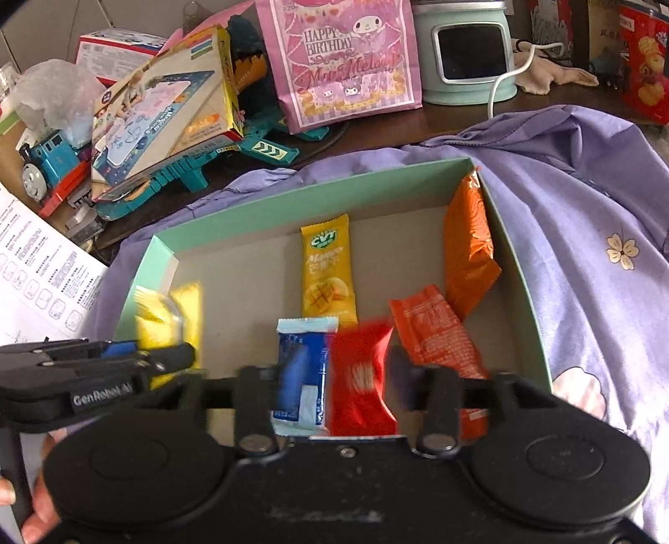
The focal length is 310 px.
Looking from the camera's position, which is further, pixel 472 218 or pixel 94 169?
pixel 94 169

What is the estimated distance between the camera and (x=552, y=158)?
0.997 feet

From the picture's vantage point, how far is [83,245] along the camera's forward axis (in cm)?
51.7

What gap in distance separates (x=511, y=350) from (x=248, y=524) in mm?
220

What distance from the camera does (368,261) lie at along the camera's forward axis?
11.50 inches

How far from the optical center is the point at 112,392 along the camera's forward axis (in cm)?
10.6

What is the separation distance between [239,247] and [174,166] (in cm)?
21.6

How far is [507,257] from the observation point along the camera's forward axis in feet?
0.661

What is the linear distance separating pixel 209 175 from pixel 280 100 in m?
0.196

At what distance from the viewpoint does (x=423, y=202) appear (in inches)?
11.96

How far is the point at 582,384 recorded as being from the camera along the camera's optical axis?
0.568 ft

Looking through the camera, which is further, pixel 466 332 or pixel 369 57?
pixel 369 57

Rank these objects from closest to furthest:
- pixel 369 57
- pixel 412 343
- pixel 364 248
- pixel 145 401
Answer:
1. pixel 145 401
2. pixel 412 343
3. pixel 364 248
4. pixel 369 57

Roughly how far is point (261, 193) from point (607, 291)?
16.06 inches

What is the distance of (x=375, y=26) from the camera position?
0.309 m

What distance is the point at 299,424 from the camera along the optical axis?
0.208 m

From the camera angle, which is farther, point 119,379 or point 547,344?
point 547,344

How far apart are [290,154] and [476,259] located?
0.331m

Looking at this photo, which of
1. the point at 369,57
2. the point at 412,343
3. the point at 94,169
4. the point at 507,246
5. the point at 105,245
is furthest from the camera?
the point at 105,245

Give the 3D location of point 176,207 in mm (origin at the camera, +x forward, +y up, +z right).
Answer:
(468, 118, -293)

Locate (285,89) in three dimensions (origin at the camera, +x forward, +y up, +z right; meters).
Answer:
(0.355, 0.248, -0.082)

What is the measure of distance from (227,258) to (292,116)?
219 millimetres

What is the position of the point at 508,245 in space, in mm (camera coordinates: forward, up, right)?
(197, 22, 114)
